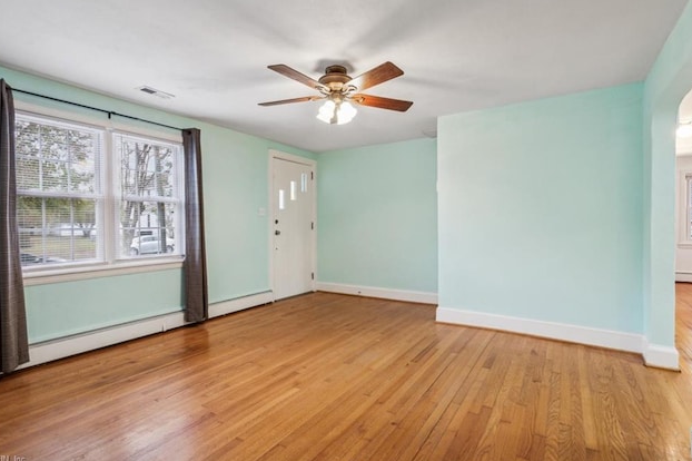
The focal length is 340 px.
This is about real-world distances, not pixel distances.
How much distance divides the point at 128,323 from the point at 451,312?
3550mm

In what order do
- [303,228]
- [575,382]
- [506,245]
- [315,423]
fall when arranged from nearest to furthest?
[315,423], [575,382], [506,245], [303,228]

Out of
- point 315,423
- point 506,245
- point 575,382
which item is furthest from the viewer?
point 506,245

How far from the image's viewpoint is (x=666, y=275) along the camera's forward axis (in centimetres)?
276

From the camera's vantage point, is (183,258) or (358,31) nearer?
(358,31)

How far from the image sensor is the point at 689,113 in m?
4.47

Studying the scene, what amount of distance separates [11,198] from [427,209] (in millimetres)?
4533

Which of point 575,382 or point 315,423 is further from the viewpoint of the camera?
point 575,382

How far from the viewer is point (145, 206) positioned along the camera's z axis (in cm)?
374

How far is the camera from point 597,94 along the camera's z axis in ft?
10.7

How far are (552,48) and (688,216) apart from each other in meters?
6.68

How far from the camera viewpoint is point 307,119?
13.4 ft

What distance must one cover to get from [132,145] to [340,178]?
124 inches

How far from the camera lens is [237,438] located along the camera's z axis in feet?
6.30

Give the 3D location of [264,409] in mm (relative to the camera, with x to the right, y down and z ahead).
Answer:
(-534, 1164, 2217)

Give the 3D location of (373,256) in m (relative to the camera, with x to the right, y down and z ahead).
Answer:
(0.44, 0.43, 5.56)

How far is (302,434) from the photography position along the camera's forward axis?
1.95 metres

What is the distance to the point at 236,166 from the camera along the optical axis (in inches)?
184

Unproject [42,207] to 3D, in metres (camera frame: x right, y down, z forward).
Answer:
(-2.67, -0.20, 2.97)

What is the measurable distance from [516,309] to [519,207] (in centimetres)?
110

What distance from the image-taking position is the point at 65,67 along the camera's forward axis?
8.95ft

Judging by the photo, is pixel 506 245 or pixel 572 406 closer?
pixel 572 406

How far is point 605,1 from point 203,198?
400cm
